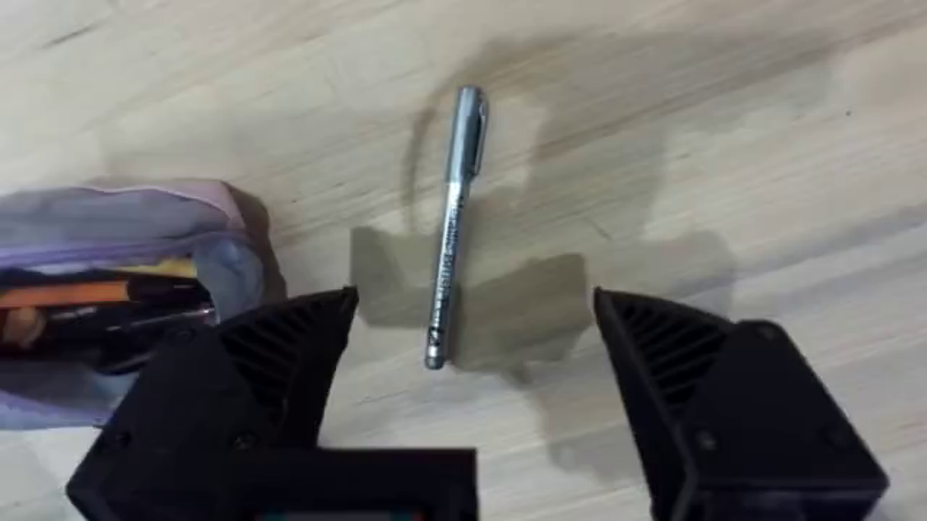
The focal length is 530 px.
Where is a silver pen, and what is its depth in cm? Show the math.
Position in the image: (452, 217)
Edges: (434, 370), (475, 86)
Apparent span = √((475 − 434)² + (370 − 86)²) = 287 px
True span ≈ 14.1 cm
Distance from the camera = focal length × true span / apparent span = 530 × 14.1 / 287 = 26.0 cm
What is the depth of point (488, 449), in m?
0.29
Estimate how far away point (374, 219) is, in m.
0.27
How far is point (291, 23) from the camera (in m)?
0.26
